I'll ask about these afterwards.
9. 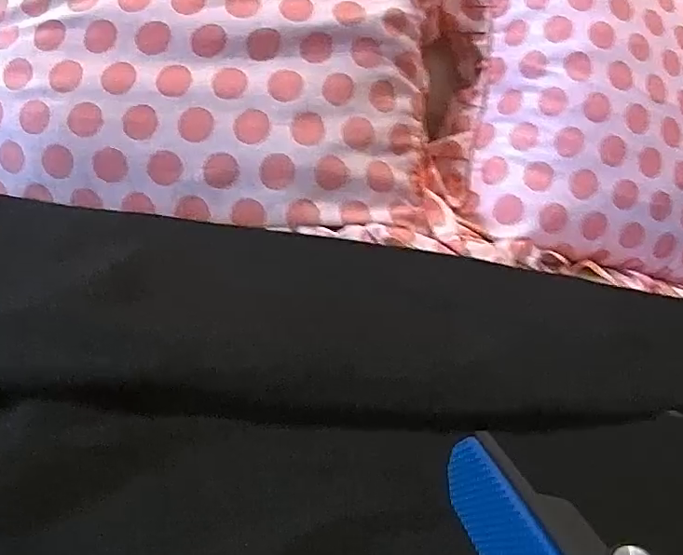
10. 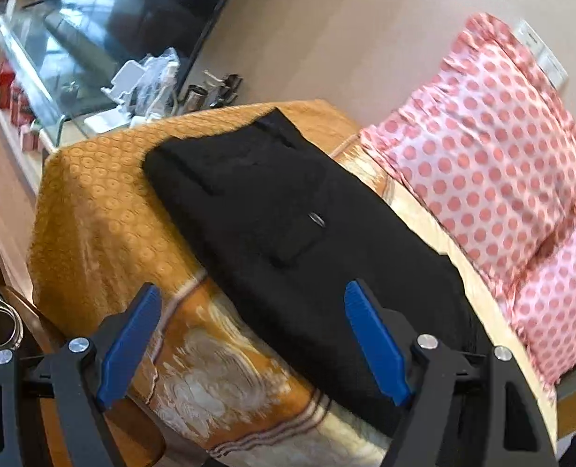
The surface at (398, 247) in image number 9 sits 435 millimeters from the camera.
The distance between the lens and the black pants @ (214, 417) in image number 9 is 238 millimeters.
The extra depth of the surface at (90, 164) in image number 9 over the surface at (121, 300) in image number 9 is 124 millimeters.
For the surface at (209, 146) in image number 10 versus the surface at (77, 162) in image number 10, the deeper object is the surface at (209, 146) in image number 10.
